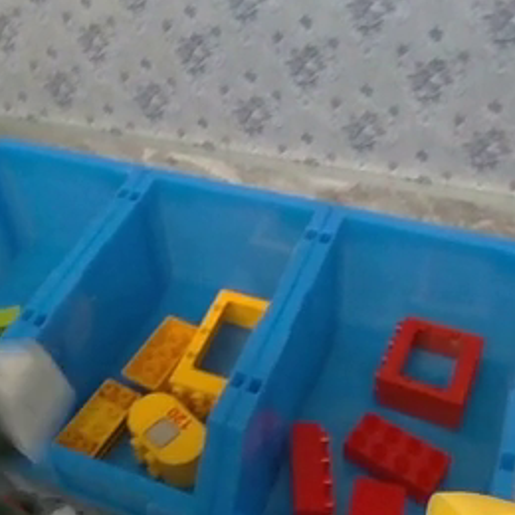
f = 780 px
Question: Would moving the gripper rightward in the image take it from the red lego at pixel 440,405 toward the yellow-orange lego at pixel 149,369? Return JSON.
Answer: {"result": "no"}

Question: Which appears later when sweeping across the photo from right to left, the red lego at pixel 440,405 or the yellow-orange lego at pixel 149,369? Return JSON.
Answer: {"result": "the yellow-orange lego"}

